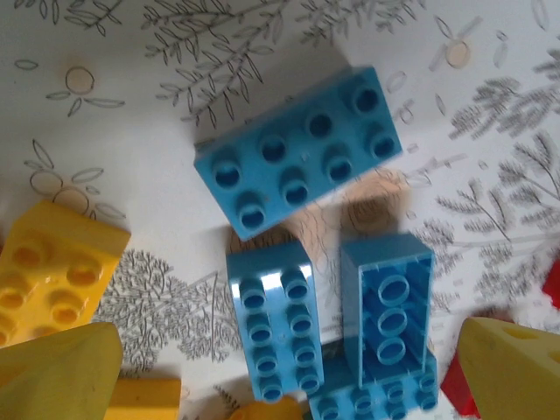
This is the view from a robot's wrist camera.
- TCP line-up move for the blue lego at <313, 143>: right by 8 millimeters, up by 44 millimeters
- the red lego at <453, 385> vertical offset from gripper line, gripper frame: down by 98 millimeters
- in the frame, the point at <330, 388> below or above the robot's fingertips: below
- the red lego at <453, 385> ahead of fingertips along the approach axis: 57 millimeters
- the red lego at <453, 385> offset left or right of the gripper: right by 93 millimeters
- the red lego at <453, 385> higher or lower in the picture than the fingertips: lower
